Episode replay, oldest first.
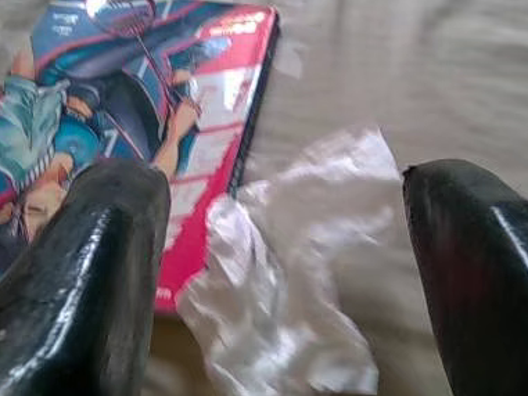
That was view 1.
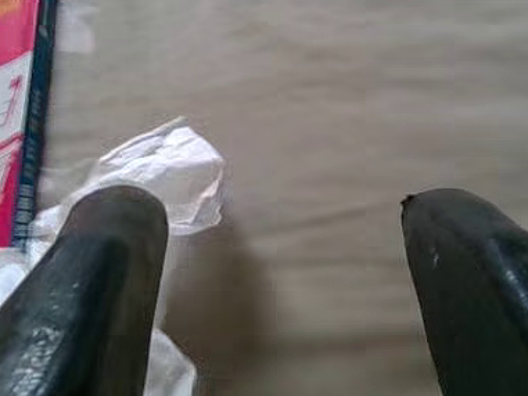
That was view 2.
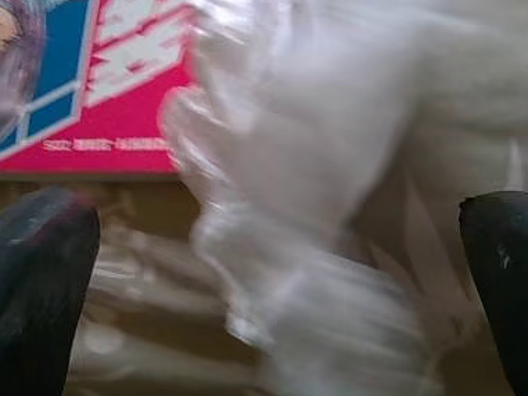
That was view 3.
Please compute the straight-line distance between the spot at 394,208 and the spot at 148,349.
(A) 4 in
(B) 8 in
A

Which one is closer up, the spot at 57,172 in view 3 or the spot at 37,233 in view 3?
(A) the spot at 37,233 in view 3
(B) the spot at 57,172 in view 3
A

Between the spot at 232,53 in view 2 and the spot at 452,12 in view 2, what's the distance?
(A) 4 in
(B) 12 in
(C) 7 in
A

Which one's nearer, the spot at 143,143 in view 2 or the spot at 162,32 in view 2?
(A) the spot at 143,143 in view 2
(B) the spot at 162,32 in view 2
A

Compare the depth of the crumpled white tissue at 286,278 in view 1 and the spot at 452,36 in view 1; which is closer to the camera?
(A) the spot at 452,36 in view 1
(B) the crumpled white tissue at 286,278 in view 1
B

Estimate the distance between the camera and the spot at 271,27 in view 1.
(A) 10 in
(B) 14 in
B

